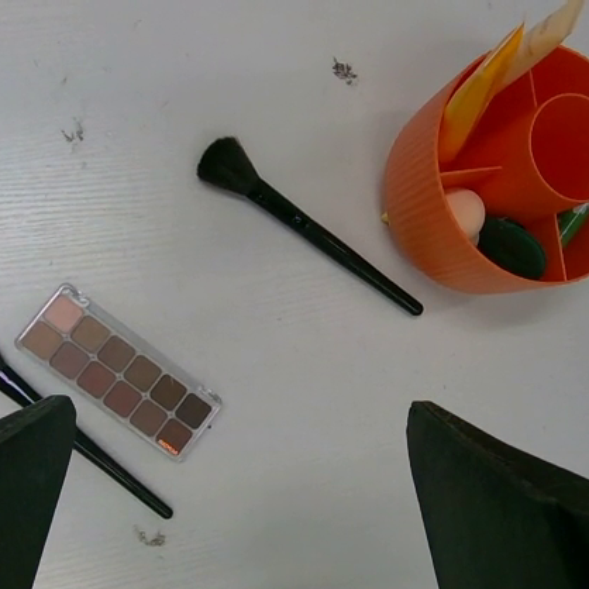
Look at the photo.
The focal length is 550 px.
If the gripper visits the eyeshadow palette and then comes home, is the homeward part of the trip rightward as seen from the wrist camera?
Yes
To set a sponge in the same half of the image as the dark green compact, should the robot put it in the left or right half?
Right
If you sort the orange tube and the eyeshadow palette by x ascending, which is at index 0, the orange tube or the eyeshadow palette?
The eyeshadow palette
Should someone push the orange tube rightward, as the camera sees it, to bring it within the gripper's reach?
No
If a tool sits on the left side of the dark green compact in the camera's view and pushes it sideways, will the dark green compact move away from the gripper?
Yes
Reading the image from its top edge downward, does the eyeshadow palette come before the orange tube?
No
